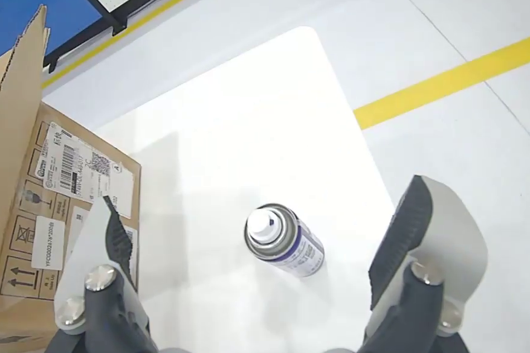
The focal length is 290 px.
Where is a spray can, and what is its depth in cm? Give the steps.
Pixel: (277, 236)
Edges: (265, 260), (303, 222)
Size in the image = sqrt((303 - 265)**2 + (260 - 222)**2) = 54 px
Actual size ~ 3.8 cm
Distance from the camera = focal length * actual size / size in the image = 290 * 3.8 / 54 = 20.4 cm
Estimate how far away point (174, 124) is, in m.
0.45
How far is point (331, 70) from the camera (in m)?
0.38
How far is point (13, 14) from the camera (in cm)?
193.6
